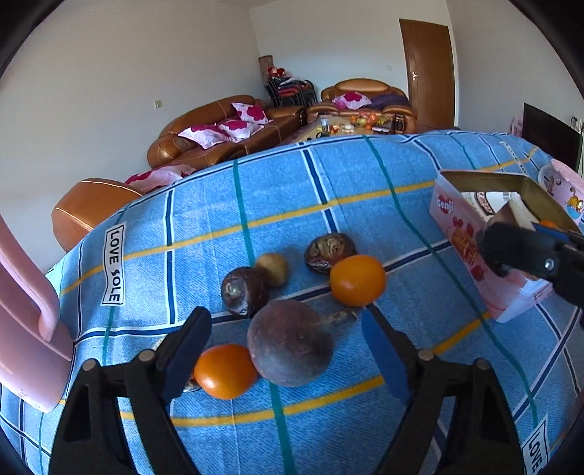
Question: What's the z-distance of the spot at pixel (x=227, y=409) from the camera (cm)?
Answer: 11.0

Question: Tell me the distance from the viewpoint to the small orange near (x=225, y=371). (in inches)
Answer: 4.3

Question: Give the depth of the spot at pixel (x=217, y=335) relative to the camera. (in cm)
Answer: 15.3

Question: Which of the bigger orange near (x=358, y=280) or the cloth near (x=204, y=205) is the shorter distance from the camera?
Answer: bigger orange

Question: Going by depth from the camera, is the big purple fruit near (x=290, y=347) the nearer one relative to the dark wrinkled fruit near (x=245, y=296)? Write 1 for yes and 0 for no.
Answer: 1

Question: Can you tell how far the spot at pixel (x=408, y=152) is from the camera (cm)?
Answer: 22.0

